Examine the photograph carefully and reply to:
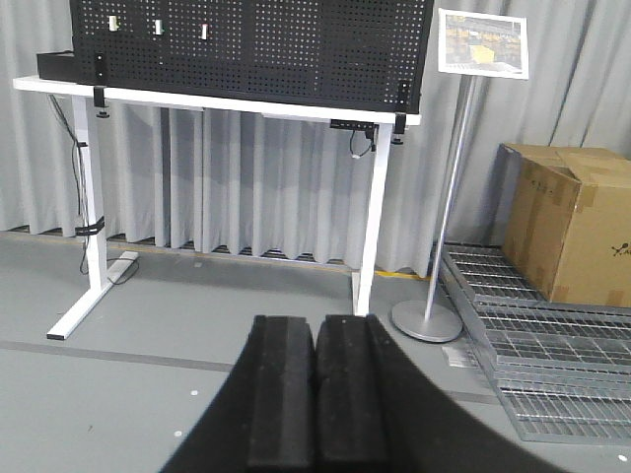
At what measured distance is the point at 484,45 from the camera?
1.531m

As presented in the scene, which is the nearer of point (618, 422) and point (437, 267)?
point (618, 422)

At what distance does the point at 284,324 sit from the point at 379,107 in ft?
4.475

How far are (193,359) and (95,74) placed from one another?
921mm

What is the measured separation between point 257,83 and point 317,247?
3.471ft

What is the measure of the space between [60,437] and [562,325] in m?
1.617

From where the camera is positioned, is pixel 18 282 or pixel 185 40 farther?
pixel 18 282

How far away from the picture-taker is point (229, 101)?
139.0 cm

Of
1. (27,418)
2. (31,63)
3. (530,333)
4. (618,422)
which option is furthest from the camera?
(31,63)

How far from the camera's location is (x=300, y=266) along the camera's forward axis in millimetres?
2298

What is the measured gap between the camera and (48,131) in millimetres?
2197

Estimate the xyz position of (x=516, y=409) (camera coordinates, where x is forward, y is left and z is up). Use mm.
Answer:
(1488, -613, -575)

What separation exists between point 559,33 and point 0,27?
7.572 ft

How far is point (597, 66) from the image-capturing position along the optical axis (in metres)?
2.090

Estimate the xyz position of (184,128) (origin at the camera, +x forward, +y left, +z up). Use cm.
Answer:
(213.3, 56.4, 40.2)

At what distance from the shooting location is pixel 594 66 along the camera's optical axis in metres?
2.088

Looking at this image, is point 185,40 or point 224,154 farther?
point 224,154

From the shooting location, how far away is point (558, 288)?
1.727 metres

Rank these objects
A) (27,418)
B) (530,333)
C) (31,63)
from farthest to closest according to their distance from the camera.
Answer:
(31,63)
(530,333)
(27,418)

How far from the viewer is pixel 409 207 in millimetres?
2222

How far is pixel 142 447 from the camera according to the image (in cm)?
124.9

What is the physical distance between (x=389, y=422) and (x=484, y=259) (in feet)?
6.974

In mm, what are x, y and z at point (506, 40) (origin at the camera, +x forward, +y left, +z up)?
(1544, -605, 567)
